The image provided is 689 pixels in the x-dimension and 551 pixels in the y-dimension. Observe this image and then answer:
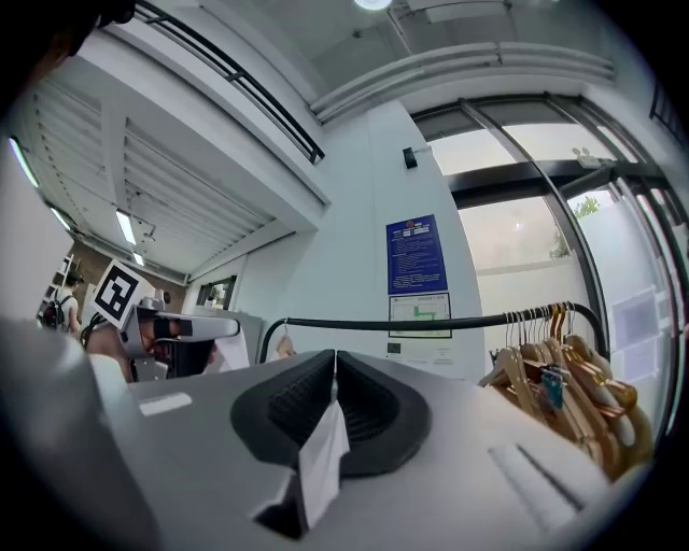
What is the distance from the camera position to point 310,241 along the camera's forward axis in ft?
4.53

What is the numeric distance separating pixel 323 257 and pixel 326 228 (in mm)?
277

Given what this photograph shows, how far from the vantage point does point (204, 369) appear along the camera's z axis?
0.575 ft

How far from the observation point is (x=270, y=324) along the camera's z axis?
1283 millimetres

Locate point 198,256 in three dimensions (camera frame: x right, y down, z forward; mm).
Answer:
(-3024, -330, 2782)

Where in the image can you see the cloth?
(321,457)

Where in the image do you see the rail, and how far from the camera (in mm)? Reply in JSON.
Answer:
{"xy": [431, 325], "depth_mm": 344}

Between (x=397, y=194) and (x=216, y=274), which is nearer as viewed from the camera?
(x=397, y=194)

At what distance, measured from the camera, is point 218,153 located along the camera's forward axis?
28.05 inches

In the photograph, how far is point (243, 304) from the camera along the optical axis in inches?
65.62

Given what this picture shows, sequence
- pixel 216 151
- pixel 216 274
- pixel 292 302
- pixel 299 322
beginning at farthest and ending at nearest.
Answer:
pixel 216 274 → pixel 292 302 → pixel 216 151 → pixel 299 322

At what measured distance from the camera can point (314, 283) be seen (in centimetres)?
117.0

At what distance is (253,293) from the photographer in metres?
1.61

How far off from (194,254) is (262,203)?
9.431ft

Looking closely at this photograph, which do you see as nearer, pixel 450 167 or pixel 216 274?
pixel 450 167

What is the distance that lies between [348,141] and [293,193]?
4.331 ft

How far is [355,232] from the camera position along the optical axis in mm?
1129

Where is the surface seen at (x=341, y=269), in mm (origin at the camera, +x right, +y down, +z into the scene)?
(-1, -18, 1080)

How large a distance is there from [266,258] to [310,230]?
0.66 m
